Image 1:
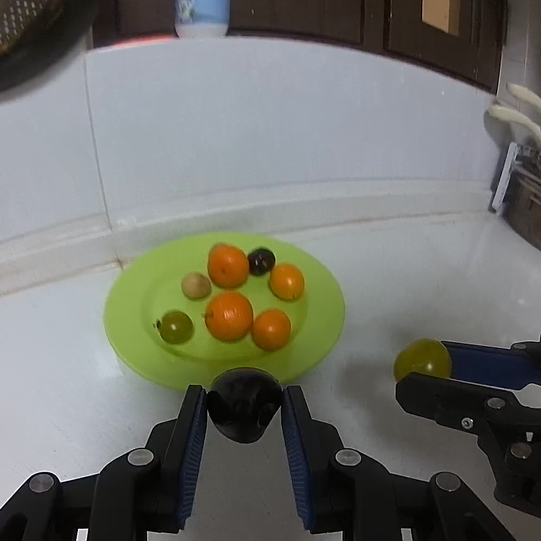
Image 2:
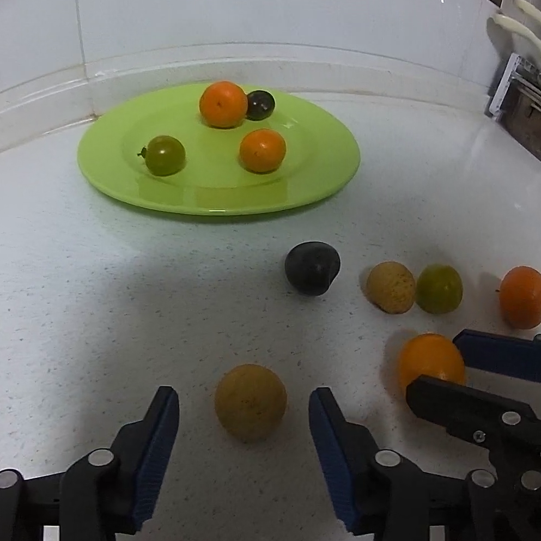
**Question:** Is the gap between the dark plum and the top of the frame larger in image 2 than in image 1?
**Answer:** no

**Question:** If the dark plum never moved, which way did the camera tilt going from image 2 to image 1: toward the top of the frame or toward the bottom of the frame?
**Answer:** toward the top of the frame

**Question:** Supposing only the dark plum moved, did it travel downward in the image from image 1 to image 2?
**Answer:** no

